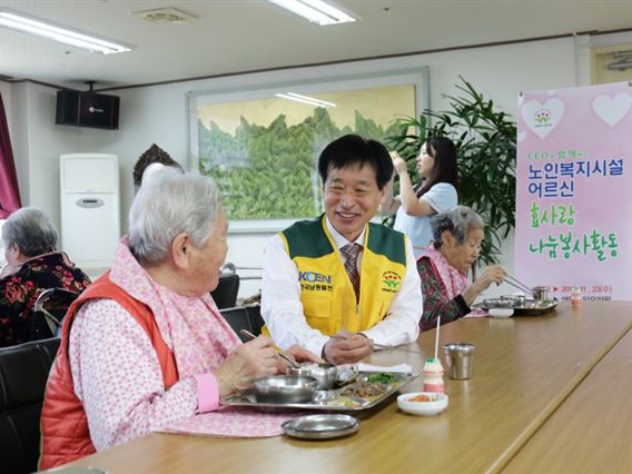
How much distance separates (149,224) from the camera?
68.8 inches

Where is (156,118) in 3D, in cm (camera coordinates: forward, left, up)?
(828, 162, 121)

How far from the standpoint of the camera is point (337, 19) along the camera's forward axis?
19.1 ft

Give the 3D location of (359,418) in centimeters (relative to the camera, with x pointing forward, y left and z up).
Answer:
(157, -8, -35)

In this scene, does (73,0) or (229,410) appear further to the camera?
(73,0)

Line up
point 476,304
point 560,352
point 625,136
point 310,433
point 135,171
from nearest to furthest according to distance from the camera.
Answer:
point 310,433 → point 560,352 → point 476,304 → point 625,136 → point 135,171

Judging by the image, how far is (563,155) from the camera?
5.18 m

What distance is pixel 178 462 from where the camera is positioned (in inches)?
51.9

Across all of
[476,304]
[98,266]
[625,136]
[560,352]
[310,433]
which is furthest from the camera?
[98,266]

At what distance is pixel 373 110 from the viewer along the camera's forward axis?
7142 mm

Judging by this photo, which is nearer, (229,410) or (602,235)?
(229,410)

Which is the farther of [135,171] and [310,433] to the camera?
[135,171]

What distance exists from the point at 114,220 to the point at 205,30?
272 cm

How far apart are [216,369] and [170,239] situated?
30 cm

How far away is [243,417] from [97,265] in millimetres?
6769

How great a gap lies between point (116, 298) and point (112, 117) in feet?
22.9

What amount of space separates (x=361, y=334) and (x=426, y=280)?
1.16 meters

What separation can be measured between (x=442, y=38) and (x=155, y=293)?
525 centimetres

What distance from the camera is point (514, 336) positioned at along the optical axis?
2.76 m

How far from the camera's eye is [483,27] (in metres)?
6.15

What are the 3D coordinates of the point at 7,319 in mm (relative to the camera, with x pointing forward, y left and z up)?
(3057, 1155, -310)

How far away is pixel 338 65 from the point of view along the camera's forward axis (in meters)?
7.37

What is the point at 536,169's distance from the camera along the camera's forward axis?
17.2 feet
